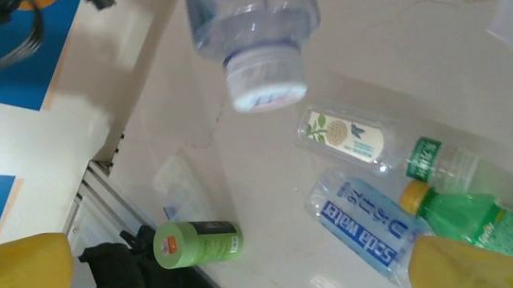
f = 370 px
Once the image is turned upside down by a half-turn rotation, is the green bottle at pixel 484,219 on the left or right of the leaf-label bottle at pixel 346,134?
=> left
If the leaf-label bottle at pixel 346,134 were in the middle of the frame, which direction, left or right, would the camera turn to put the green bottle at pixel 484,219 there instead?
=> right
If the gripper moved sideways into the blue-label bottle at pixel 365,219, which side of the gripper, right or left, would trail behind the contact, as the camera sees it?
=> left
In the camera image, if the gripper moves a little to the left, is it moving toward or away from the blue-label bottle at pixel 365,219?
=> away from
